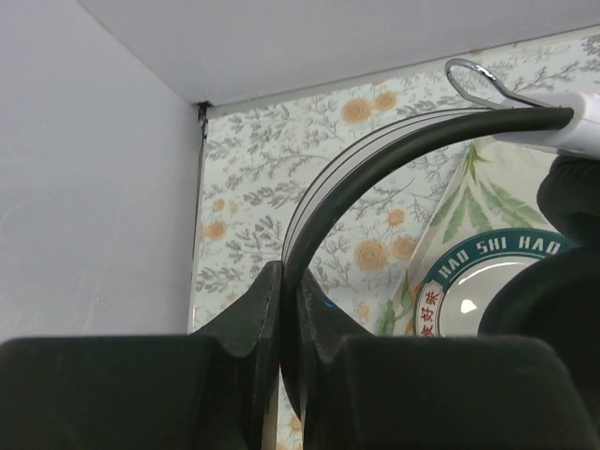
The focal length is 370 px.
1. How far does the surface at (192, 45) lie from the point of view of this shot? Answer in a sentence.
The estimated depth of the surface at (192, 45) from the camera is 491 millimeters.
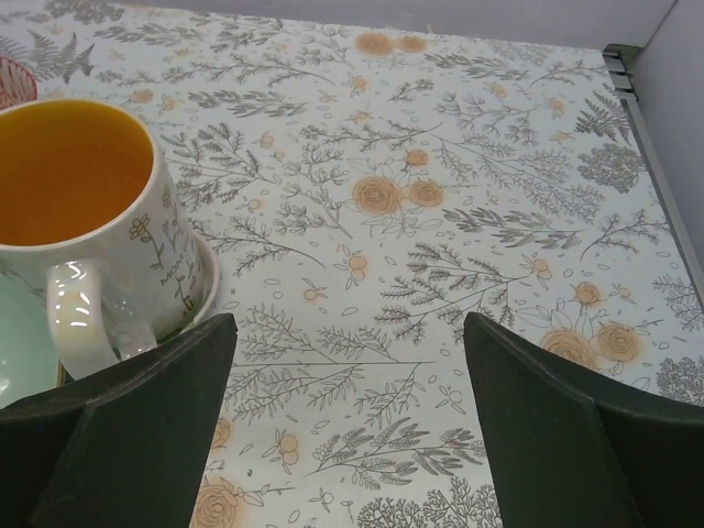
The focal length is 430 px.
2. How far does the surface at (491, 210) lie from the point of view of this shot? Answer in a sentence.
The estimated depth of the surface at (491, 210) from the camera is 349 millimeters.
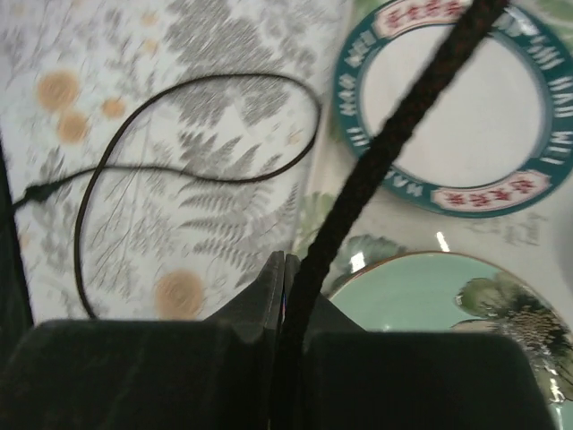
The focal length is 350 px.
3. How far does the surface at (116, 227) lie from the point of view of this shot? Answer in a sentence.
The estimated depth of the surface at (116, 227) from the camera is 286 millimeters.
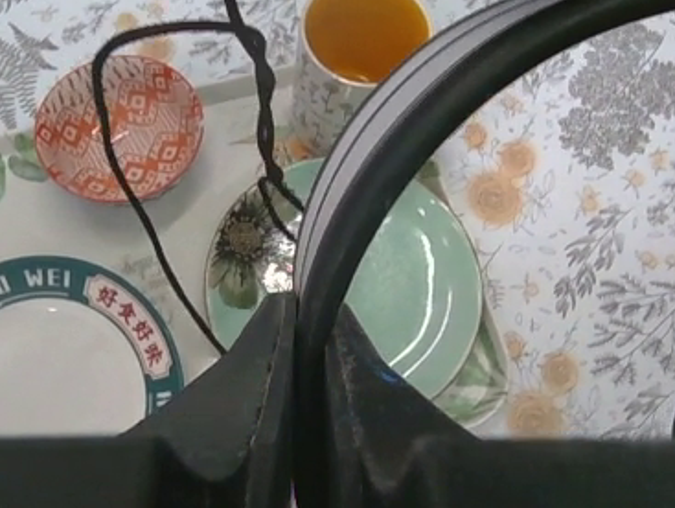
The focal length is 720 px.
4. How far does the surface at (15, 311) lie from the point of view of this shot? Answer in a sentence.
The estimated depth of the surface at (15, 311) from the camera is 499 millimeters.
